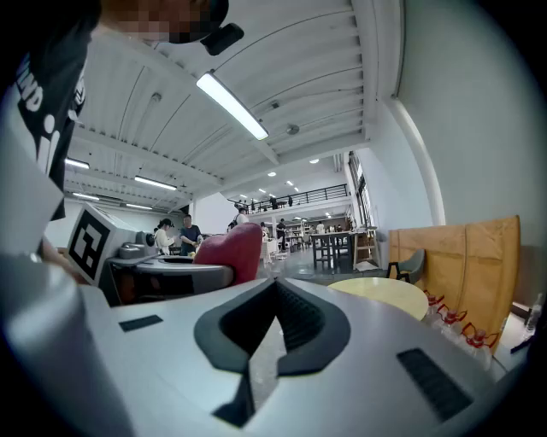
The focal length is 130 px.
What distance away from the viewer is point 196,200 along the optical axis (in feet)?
13.983

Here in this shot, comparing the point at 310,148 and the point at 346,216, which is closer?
the point at 310,148

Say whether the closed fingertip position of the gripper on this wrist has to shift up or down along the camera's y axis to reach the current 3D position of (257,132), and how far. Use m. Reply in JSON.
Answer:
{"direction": "up", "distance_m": 1.244}

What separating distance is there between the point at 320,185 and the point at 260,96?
448.2cm

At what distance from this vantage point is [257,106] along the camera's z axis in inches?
60.60

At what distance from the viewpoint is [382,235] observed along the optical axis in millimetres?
2211

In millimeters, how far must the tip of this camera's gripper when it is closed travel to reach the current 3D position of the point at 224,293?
41

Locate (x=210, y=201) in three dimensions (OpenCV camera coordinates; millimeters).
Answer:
(-2489, -485, 4697)

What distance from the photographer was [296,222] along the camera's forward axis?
527.1 cm

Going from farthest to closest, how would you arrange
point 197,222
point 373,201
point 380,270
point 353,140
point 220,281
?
point 197,222 → point 373,201 → point 353,140 → point 380,270 → point 220,281

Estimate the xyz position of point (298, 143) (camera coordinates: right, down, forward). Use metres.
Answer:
(0.509, -1.463, 2.477)

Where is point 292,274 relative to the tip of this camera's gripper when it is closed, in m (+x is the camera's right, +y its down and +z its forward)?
(0.403, 1.273, 2.504)

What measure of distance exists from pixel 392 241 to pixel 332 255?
53.18 inches

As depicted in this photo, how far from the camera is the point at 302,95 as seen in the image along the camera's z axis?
4.559 ft

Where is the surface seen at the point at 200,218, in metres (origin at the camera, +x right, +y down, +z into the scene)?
(-2.720, 0.204, 4.334)

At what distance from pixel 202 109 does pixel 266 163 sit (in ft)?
5.886

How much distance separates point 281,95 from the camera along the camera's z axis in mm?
1389

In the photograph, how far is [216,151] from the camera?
2.457m

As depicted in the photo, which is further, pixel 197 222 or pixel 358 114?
pixel 197 222

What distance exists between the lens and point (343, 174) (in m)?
4.977

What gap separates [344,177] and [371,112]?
391.3 centimetres

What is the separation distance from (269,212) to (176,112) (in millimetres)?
4452

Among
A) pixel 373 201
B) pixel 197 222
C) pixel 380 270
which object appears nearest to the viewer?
pixel 380 270

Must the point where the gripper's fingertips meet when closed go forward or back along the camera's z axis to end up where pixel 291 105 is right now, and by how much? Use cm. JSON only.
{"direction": "forward", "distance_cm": 146.2}

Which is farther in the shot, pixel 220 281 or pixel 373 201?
pixel 373 201

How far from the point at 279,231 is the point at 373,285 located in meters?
4.345

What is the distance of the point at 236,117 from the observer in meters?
1.382
